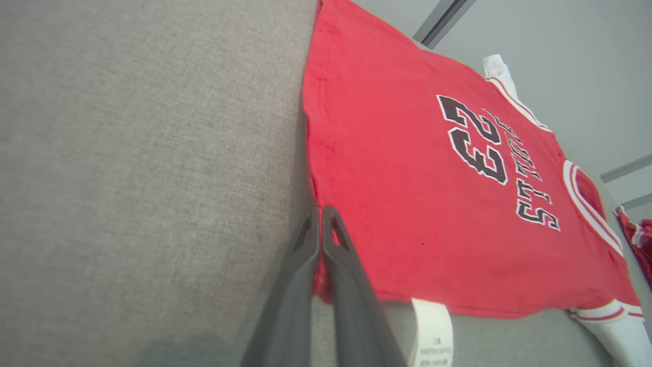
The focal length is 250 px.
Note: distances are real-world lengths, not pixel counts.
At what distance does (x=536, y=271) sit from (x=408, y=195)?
0.135 meters

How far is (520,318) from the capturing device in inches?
7.43

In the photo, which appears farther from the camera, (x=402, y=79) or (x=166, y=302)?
(x=402, y=79)

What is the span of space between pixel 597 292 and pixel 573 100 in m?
0.786

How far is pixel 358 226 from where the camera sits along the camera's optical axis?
14.4cm

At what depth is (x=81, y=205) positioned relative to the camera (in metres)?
0.097

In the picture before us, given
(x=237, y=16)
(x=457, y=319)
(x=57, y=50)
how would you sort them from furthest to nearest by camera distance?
(x=237, y=16)
(x=457, y=319)
(x=57, y=50)

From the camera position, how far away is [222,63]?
15.6 cm

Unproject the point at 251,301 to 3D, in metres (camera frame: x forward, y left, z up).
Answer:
(0.113, 0.034, -0.048)

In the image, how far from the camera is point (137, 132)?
4.61 inches

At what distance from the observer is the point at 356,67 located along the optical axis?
21.0cm

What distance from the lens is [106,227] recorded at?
98 millimetres

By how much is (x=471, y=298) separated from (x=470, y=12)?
67.8 centimetres

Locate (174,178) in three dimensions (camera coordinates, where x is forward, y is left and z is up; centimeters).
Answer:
(11.6, 7.2, 0.8)

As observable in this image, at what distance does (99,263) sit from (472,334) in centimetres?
20.9

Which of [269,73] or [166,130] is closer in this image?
[166,130]

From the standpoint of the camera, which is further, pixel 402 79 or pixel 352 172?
pixel 402 79

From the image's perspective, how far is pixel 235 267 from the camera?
11.5cm

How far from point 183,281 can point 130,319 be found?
0.072 ft

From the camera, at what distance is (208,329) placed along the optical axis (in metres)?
0.103

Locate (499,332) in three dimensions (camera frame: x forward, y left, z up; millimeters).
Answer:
(174, -125, -98)

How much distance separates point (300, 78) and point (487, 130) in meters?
0.202

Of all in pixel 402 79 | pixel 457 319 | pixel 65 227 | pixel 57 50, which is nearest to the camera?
pixel 65 227
